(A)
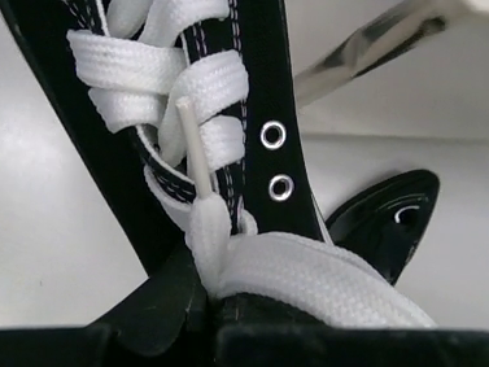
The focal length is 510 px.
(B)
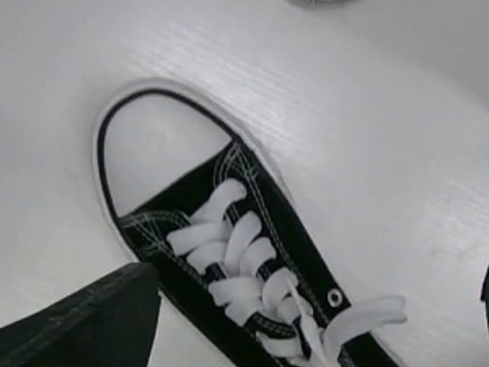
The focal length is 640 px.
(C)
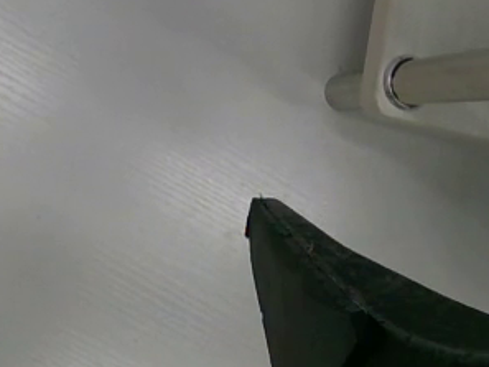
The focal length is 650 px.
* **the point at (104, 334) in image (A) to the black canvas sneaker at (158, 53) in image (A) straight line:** 0.099 meters
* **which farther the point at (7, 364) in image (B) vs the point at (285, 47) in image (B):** the point at (285, 47) in image (B)
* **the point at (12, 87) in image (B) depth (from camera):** 0.368 meters
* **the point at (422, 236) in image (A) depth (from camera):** 0.534 meters
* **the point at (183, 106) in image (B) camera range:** 0.367 meters
